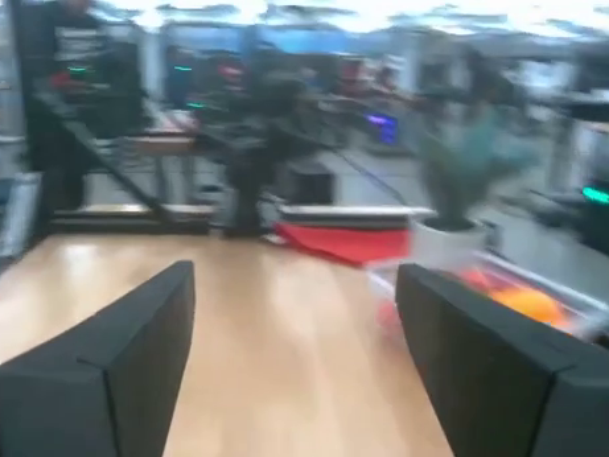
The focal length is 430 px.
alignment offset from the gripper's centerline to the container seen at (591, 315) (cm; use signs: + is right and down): (29.8, 16.5)
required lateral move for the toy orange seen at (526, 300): right
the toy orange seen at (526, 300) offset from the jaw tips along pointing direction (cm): 23.0
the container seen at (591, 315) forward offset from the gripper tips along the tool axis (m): 0.236
